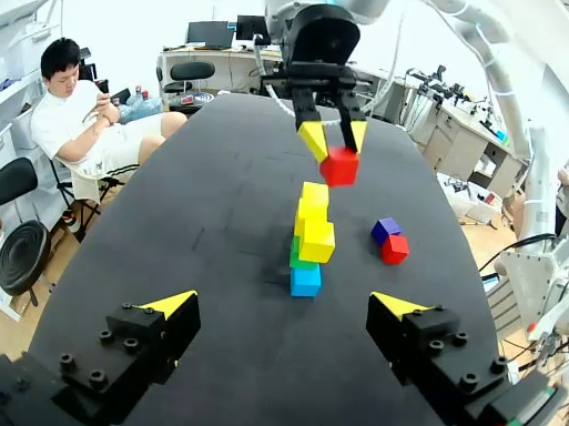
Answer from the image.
The real-world width of the red cube at column 339, row 166 is close to 0.04 meters.
The red cube at column 339, row 166 lies at roughly 0.22 meters from the camera.
The width of the yellow cube at column 317, row 244 is 0.03 meters.
For the purple cube at column 386, row 226 versus the blue cube at column 305, row 280, the deeper object is the purple cube.
